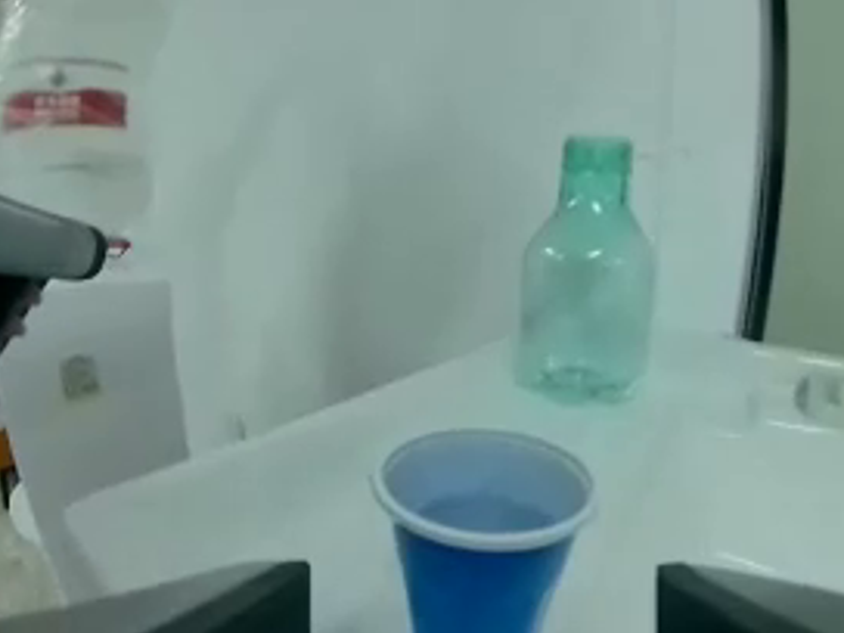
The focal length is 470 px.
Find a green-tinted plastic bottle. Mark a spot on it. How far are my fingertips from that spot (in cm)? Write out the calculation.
Where the fingertips would meet: at (439, 557), depth ≈ 10.7 cm
Green-tinted plastic bottle: at (581, 277), depth ≈ 41.1 cm
Ahead = object depth - fingertip depth = 41.1 - 10.7 = 30.4 cm
Right of the fingertips ≈ 10.8 cm
Down from the fingertips ≈ -10.7 cm
Distance = √(ahead² + right² + down²) = √(30.4² + 10.8² + (-10.7)²) = 34.0 cm
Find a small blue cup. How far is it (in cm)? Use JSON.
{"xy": [485, 553], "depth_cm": 12.2}
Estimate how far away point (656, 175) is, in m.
0.490
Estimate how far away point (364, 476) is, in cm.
27.1
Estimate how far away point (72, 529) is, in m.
0.171
